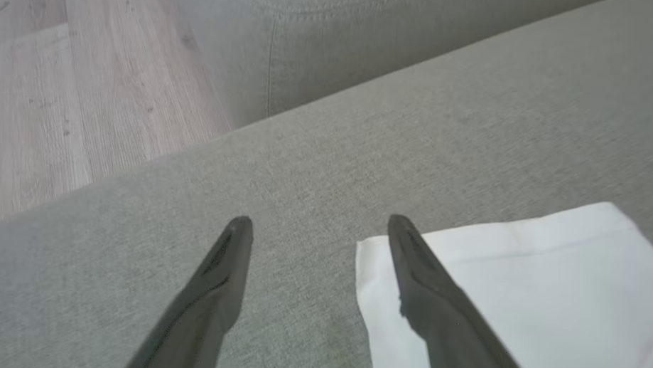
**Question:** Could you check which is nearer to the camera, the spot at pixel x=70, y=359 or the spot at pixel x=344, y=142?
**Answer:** spot at pixel x=70, y=359

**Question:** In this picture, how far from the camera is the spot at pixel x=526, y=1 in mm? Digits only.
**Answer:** 404

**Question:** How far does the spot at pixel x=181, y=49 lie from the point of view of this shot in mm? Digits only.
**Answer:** 763

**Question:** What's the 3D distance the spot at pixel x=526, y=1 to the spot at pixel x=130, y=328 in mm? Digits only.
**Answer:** 493

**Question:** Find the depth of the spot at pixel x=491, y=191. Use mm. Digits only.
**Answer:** 188

